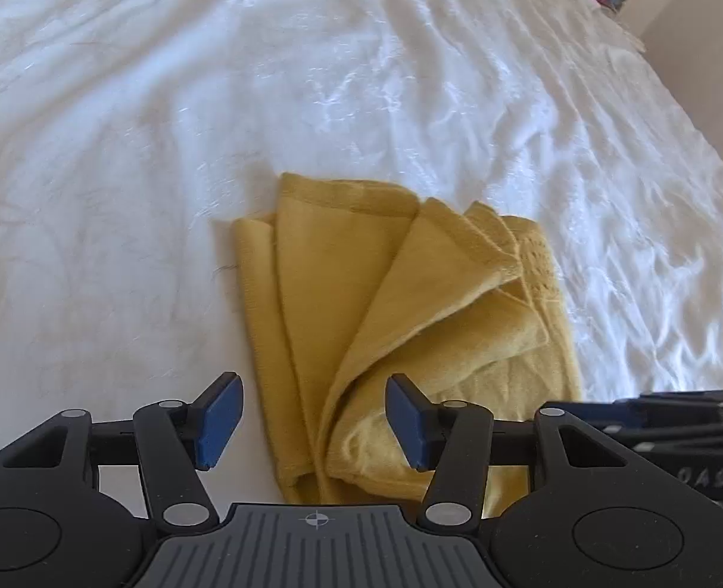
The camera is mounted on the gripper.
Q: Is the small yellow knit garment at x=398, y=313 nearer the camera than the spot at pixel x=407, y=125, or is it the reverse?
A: small yellow knit garment at x=398, y=313
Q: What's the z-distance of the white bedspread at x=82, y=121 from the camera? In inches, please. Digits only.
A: 8.7
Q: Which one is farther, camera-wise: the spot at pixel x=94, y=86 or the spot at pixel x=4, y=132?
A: spot at pixel x=94, y=86
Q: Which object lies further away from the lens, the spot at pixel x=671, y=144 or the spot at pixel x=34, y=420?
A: spot at pixel x=671, y=144
